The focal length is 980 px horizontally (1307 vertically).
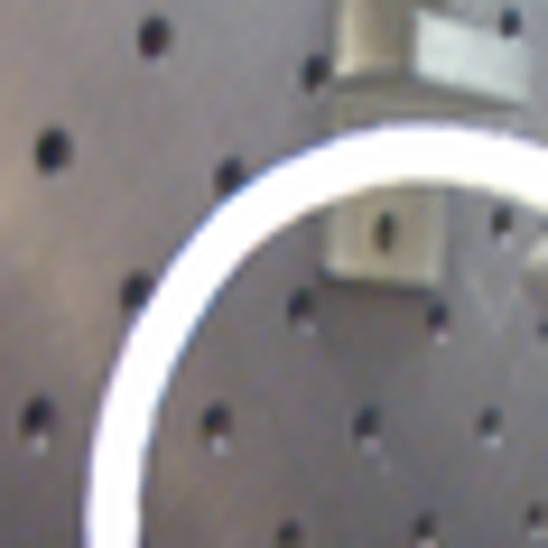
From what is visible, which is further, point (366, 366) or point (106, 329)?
point (366, 366)

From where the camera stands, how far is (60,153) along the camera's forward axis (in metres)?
0.167

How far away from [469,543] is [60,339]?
0.098m

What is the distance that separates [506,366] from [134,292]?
0.085 meters

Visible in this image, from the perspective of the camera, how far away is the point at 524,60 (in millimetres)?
176

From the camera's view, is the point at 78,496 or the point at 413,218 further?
the point at 413,218

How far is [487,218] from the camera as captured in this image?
20.8 cm

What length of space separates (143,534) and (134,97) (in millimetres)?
57

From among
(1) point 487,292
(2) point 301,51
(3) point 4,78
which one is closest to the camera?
(3) point 4,78

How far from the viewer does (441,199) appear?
0.197 m

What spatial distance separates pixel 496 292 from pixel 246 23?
7.4cm

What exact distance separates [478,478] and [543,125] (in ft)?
0.205

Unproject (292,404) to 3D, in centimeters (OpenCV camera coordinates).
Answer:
(0.3, 1.8, 18.4)

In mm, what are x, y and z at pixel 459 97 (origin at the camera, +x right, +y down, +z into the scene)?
(34, -24, 174)

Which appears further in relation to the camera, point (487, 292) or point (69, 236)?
point (487, 292)

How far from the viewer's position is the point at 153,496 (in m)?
0.170

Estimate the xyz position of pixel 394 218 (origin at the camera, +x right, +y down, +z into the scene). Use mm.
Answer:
(24, -8, 192)

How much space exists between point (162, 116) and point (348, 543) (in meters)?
0.073

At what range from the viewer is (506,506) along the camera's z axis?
21.4cm

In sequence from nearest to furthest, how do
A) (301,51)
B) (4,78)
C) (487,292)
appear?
(4,78)
(301,51)
(487,292)

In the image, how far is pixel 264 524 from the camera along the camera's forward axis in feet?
0.595

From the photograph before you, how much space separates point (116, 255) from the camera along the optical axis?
6.51 inches

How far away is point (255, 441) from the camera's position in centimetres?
18.0
